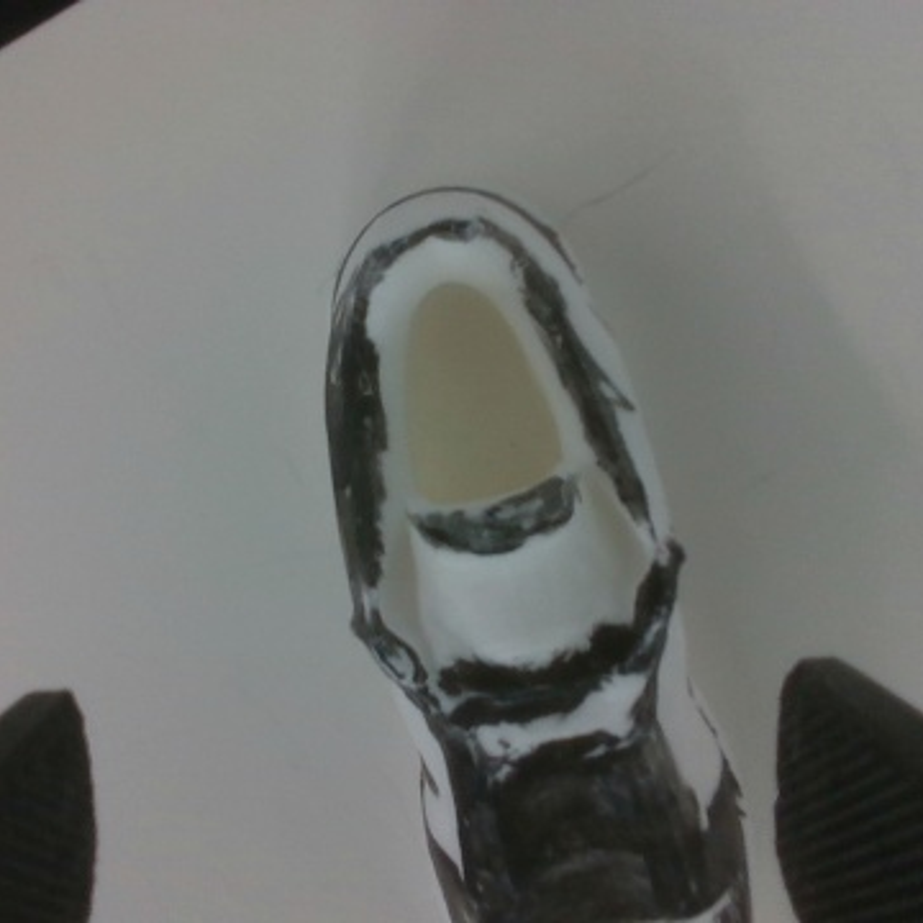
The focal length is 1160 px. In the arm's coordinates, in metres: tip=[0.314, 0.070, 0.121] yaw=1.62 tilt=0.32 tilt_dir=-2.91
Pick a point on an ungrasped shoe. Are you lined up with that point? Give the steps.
Ungrasped shoe: at (516, 537)
Spot straight below the gripper: (463, 660)
Offset right in the picture ~ 0.008 m
Offset up in the picture ~ 0.018 m
Picture right, in the arm's axes = (cos(yaw), sin(yaw)) = (cos(1.62), sin(1.62)) = (-0.049, 0.999)
Picture up, in the arm's axes = (-sin(yaw), cos(yaw)) = (-0.999, -0.049)
Move = offset right * picture right + offset up * picture up = 0.008 * (-0.049, 0.999) + 0.018 * (-0.999, -0.049) = (-0.018, 0.007) m
Target = tip + move = (0.314, 0.070) + (-0.018, 0.007) = (0.296, 0.077) m
Distance to move = sqrt((-0.018)**2 + 0.007**2) = 0.019 m
Lined up (within 0.02 m)? 0.019 < 0.02, so yes
